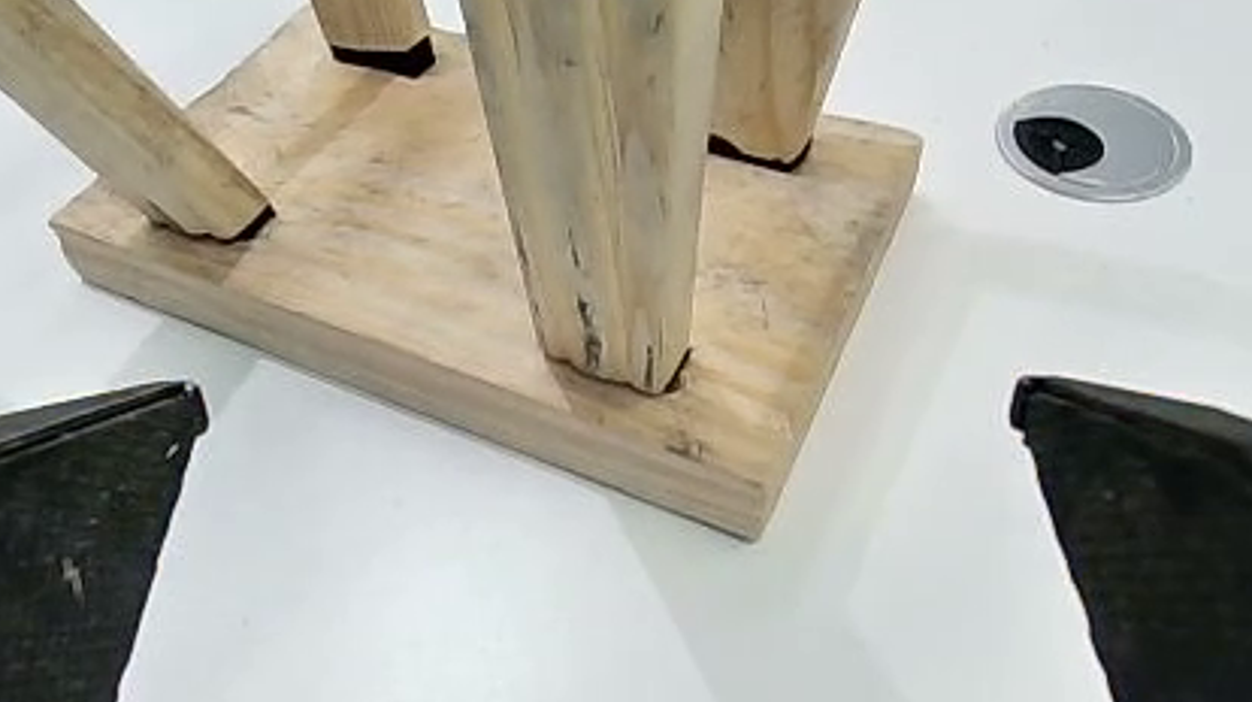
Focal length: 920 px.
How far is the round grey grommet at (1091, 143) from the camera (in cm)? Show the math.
Actual size: about 5.8 cm
Endpoints: (1002, 143), (1186, 143)
Size in pixels = 1186 - 1002 = 184 px
Depth = focal length * actual size / size in pixels = 920 * 5.8 / 184 = 29.0 cm
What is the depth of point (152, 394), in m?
0.09
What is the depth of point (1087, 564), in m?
0.09
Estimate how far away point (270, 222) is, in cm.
27.6
